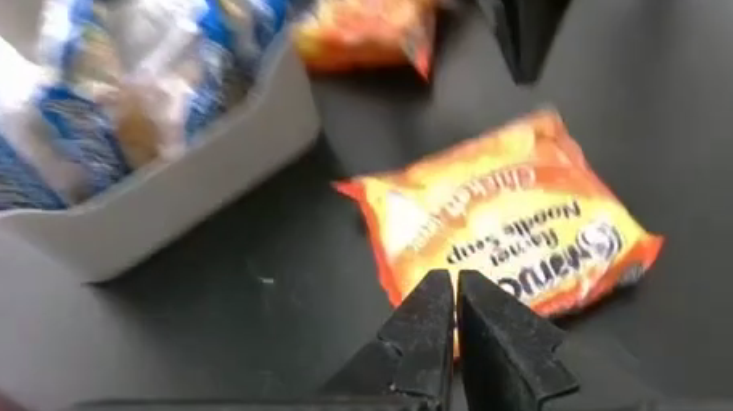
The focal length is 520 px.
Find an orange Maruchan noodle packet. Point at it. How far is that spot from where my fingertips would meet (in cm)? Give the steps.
Where the fingertips would meet: at (454, 291), depth ~ 11.0 cm
Orange Maruchan noodle packet: at (500, 209), depth ~ 24.3 cm
Forward = object depth - fingertip depth = 24.3 - 11.0 = 13.3 cm
Right of the fingertips ~ 3.4 cm
Down from the fingertips ~ -1.5 cm
Straight-line distance = sqrt(forward**2 + right**2 + down**2) = sqrt(13.3**2 + 3.4**2 + (-1.5)**2) = 13.8 cm
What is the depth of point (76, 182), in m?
0.272
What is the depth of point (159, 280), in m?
0.301
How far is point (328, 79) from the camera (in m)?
0.382
